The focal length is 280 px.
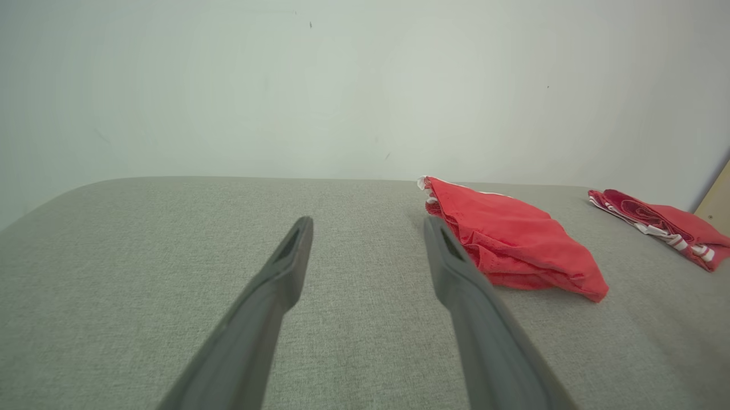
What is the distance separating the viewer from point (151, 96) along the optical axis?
19.29 inches

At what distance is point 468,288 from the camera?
0.071 meters

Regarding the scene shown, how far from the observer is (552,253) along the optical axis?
0.765 ft

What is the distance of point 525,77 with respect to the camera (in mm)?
603

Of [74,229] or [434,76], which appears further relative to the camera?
[434,76]

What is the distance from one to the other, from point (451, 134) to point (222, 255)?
0.535 meters

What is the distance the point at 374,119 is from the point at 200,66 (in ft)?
1.095

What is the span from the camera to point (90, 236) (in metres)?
0.268

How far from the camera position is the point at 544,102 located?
0.636 metres

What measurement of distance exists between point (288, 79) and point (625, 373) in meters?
0.588

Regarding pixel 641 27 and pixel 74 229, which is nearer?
pixel 74 229

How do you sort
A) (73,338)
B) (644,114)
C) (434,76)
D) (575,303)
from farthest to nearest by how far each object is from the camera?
(644,114)
(434,76)
(575,303)
(73,338)

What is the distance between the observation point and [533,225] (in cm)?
26.0

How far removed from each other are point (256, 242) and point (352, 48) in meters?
0.412

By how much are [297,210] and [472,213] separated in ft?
0.641

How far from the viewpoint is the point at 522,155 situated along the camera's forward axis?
2.255ft

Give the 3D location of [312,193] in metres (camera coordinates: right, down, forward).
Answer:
(-0.069, -0.005, 0.380)

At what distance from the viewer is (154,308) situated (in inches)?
7.88

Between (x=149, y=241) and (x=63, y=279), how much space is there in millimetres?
68

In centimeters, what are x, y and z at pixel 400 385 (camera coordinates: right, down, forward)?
(2.4, 12.1, 17.6)

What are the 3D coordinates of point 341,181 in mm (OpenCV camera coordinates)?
(-34, -25, 435)

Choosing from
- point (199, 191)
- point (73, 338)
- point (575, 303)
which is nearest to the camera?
point (73, 338)

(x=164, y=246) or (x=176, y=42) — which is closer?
(x=164, y=246)
